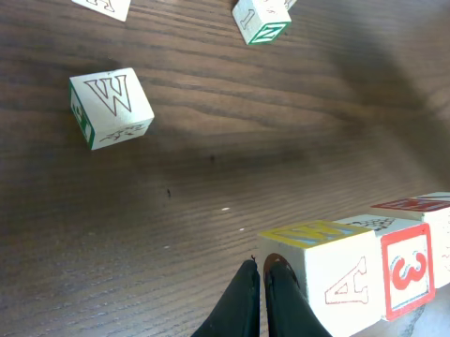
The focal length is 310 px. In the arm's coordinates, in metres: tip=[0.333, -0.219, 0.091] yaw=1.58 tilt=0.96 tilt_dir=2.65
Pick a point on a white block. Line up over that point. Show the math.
White block: at (111, 109)
Going straight down, the gripper lands at: (261, 277)
Offset right in the image ≈ -0.045 m
Offset up in the image ≈ 0.076 m
Image right, in the arm's axes = (cos(yaw), sin(yaw)) = (cos(1.58), sin(1.58)) = (-0.009, 1.000)
Image up, in the arm's axes = (-sin(yaw), cos(yaw)) = (-1.000, -0.009)
Move = offset right × image right + offset up × image up = -0.045 × (-0.009, 1.000) + 0.076 × (-1.000, -0.009) = (-0.076, -0.046) m
New position = tip + move = (0.333, -0.219) + (-0.076, -0.046) = (0.257, -0.265) m
Length of the move = √((-0.076)² + (-0.046)²) = 0.089 m
Lined up already (within 0.02 m)? 0.089 ≥ 0.02, so no
